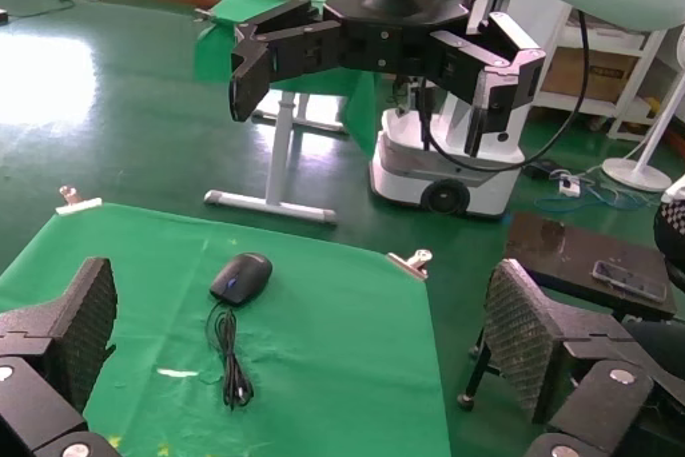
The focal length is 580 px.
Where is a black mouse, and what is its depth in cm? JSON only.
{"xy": [242, 277], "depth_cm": 76.1}
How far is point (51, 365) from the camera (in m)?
0.118
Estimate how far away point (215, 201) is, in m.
2.114
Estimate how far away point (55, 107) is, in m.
2.657
